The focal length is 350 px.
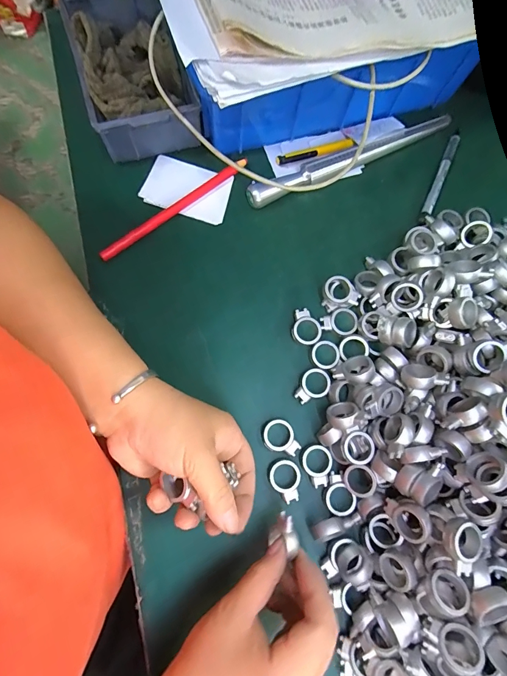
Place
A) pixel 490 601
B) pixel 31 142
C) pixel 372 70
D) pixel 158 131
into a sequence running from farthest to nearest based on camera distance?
pixel 31 142, pixel 158 131, pixel 372 70, pixel 490 601

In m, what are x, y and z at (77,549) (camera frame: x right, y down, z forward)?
(-0.105, 0.126, 0.210)

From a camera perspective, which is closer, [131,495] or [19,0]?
[131,495]

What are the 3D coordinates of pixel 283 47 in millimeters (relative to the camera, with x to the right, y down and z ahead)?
(22, -207, 251)

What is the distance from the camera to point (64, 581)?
0.196 metres

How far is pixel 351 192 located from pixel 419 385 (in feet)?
0.672

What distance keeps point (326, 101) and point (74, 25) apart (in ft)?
0.746

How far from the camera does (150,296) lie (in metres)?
0.326

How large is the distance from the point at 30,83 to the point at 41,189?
1.511ft

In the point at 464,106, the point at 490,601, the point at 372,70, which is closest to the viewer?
the point at 490,601

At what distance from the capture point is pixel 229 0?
0.237 meters

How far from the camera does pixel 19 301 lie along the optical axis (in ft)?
0.765

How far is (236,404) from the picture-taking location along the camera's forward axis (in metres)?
0.313

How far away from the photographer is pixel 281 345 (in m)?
0.321

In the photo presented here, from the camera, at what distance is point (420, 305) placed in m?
0.306

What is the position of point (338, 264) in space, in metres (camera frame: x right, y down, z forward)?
(0.082, -0.071, 0.342)

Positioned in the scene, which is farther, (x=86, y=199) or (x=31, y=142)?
(x=31, y=142)

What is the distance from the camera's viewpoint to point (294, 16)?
0.875 ft

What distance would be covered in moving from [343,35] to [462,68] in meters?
0.157

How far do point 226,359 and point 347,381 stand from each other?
10.8 centimetres

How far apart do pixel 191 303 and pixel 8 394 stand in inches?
6.97

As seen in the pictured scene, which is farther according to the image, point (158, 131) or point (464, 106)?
point (464, 106)

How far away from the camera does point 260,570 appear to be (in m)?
0.237
